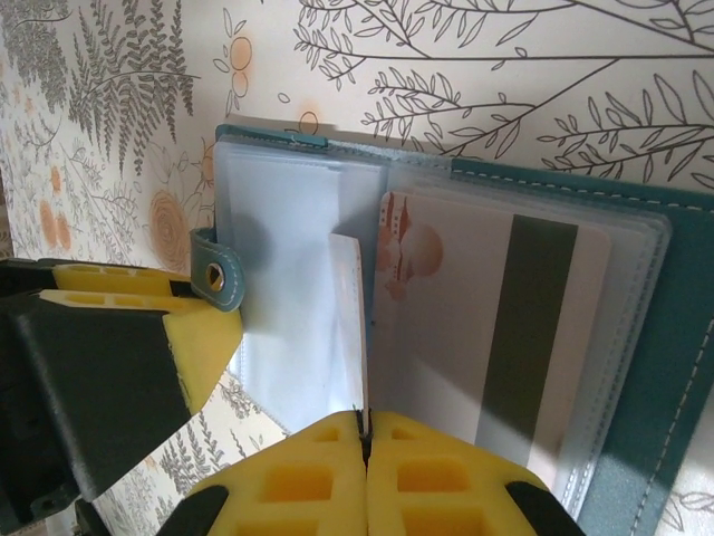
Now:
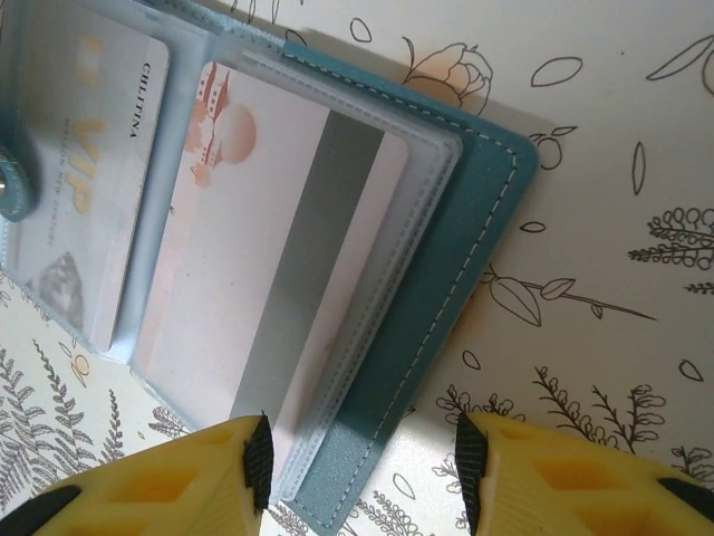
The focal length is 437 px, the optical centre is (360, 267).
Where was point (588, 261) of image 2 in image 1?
out of view
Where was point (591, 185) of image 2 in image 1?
out of view
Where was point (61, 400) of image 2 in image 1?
hidden
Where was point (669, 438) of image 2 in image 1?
out of view
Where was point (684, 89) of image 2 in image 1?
out of view
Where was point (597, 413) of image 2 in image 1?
out of view
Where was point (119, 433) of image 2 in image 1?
hidden
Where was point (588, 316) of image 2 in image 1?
out of view
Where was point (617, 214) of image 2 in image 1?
out of view
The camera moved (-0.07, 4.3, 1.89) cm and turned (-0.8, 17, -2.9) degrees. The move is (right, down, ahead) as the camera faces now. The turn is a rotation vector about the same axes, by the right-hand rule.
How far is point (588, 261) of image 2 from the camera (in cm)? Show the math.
In image 1: out of view, so can't triangulate
Depth by eye ≈ 7.9 cm
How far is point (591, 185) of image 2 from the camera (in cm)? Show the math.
In image 1: out of view, so can't triangulate
Depth by eye ≈ 7.7 cm
